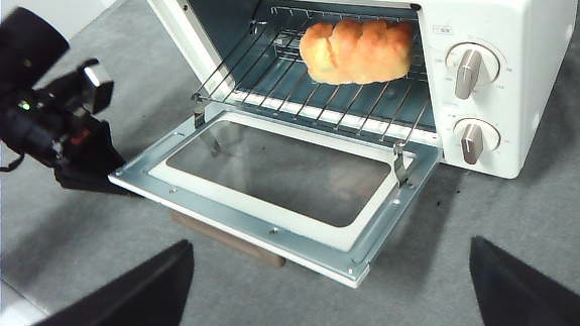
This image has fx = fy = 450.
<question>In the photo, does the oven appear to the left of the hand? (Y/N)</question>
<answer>Y.</answer>
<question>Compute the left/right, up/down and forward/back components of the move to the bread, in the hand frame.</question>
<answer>0.017 metres right, 0.001 metres up, 0.307 metres forward.</answer>
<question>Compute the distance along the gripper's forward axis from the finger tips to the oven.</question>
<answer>0.352 metres.</answer>
